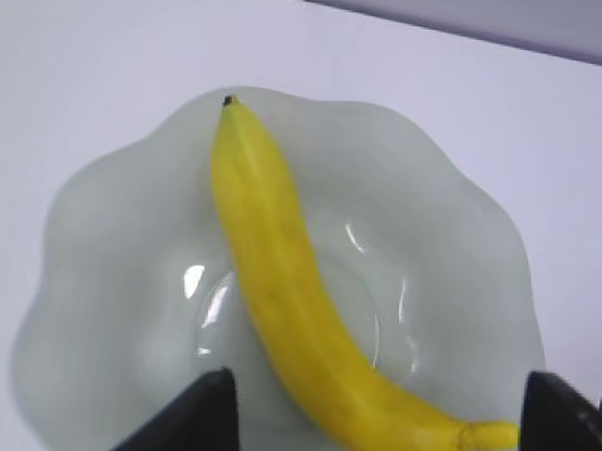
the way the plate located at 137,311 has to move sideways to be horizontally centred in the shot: right.
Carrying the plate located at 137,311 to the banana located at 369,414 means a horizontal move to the right in the frame.
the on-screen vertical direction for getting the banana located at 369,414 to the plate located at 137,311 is up
